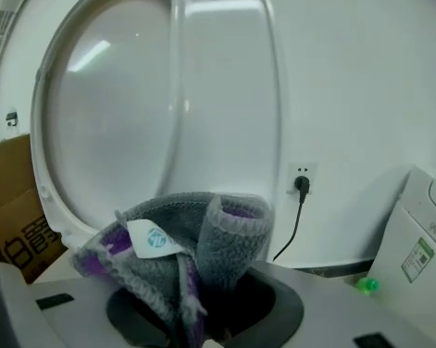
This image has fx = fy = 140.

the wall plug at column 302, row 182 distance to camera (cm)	30.9
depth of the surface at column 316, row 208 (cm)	33.3
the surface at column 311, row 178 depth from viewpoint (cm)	31.3
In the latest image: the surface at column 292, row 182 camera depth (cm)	32.2
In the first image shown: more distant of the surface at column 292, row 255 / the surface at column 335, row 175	surface at column 292, row 255
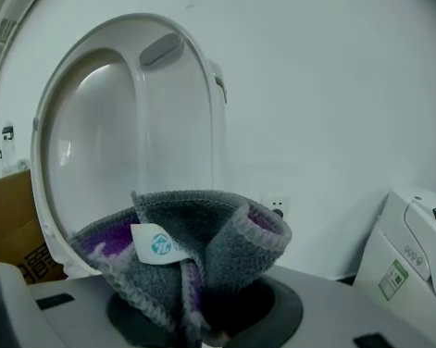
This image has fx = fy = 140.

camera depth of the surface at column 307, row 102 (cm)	29.2
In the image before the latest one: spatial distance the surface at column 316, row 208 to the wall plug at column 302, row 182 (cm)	10.3
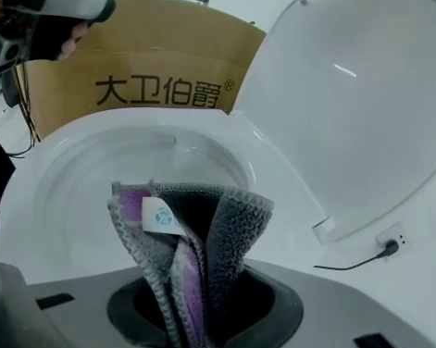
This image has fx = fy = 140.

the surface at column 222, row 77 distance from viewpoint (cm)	37.2
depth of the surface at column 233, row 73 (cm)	37.3
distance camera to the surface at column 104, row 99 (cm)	27.9
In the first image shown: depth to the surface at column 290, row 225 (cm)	35.2
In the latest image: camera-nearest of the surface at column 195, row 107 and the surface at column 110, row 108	surface at column 110, row 108
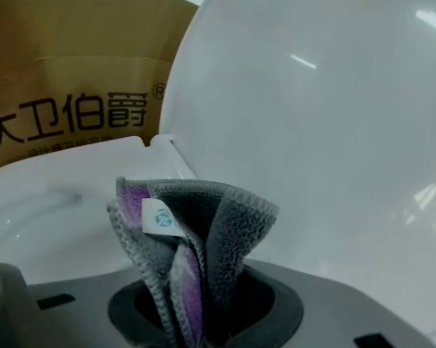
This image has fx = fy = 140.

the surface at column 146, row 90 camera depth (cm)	24.2
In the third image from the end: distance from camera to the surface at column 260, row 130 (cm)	31.7
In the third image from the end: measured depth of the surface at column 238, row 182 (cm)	34.4
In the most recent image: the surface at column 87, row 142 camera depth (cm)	22.5
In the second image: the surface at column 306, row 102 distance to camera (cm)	29.2
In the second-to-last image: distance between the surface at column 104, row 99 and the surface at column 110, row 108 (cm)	2.9
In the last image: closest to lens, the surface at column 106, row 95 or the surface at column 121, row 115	surface at column 106, row 95
